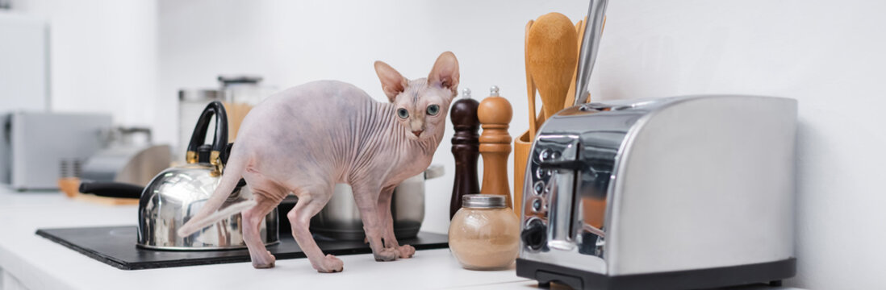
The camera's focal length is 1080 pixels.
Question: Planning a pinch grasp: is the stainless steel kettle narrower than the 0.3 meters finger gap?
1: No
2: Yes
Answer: 2

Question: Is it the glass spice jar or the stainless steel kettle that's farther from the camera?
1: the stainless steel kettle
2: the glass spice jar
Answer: 1

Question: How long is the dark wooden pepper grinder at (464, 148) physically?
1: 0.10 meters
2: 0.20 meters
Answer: 2

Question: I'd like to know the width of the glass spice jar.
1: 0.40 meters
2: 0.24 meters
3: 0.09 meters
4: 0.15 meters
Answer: 3

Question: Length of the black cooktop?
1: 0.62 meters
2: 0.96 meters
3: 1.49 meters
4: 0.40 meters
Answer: 1

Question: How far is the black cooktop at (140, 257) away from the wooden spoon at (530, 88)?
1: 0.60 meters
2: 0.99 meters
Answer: 1

